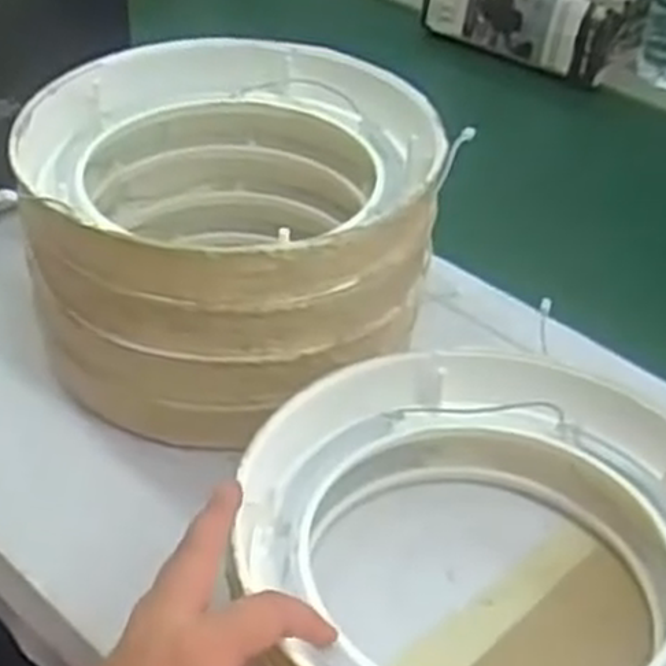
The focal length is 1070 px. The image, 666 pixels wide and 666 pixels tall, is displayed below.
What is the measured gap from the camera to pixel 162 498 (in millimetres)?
519

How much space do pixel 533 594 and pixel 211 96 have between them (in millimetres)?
324

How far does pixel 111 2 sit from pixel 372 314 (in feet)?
0.95

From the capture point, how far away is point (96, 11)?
26.13 inches

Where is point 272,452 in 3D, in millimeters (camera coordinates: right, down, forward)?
(-27, 53, 466)

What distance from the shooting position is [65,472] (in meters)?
0.53

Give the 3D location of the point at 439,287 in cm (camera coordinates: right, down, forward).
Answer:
(6.3, -2.7, 64.2)

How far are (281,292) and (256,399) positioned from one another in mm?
64

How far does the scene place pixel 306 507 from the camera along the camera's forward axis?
18.14 inches

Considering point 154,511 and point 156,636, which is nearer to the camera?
point 156,636

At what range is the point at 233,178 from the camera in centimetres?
63.2

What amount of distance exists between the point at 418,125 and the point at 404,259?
8.4cm

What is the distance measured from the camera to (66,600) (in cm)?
46.7

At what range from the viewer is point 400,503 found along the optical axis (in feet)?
1.71

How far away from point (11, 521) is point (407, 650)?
0.20 metres

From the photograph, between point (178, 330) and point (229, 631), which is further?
point (178, 330)

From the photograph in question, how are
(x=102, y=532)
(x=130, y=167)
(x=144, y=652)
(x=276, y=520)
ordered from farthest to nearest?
1. (x=130, y=167)
2. (x=102, y=532)
3. (x=276, y=520)
4. (x=144, y=652)

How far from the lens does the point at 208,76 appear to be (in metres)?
0.60

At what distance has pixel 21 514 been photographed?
50.5 centimetres

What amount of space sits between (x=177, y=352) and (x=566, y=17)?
0.49 meters

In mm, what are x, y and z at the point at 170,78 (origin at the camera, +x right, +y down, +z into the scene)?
(-90, -141, 597)

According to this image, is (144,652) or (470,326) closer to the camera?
(144,652)

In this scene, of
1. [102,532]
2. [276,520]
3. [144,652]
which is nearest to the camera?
[144,652]
